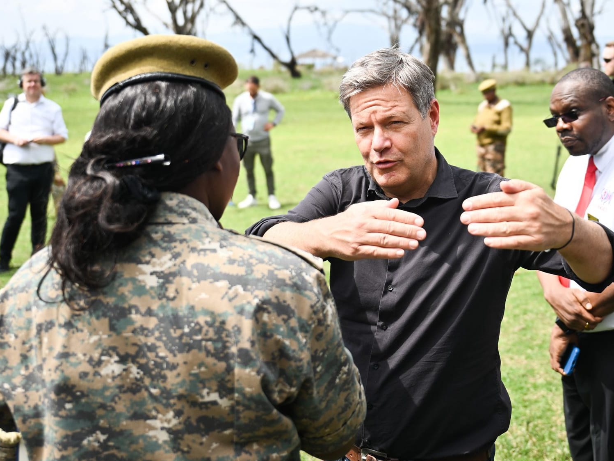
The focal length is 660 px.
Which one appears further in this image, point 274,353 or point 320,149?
point 320,149

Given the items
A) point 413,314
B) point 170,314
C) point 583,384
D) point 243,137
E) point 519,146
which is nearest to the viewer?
point 170,314

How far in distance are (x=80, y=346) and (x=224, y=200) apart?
48 centimetres

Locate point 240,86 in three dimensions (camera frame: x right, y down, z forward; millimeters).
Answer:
(-3395, -7381, 33708)

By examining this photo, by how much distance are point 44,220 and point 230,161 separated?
23.2 ft

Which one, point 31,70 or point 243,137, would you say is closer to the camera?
point 243,137

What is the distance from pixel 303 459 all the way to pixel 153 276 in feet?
9.81

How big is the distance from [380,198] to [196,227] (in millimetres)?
1075

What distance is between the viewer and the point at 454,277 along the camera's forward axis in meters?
2.19

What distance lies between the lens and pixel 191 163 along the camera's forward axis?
4.86 feet

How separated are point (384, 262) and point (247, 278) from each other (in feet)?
3.16

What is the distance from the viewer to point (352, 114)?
2.37m

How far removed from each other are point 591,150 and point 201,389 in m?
2.45

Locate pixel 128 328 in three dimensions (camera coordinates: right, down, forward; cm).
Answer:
(-37, 20, 136)

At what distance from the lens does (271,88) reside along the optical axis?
36845 millimetres

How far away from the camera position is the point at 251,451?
143 centimetres

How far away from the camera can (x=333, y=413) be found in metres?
1.54

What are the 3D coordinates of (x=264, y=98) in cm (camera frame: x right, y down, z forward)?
(-76, -239, 1191)

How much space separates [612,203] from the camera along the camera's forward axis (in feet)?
9.46

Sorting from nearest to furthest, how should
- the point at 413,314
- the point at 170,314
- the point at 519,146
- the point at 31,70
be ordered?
the point at 170,314, the point at 413,314, the point at 31,70, the point at 519,146

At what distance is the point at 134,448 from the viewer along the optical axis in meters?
1.40

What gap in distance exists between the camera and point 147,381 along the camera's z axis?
1375 millimetres
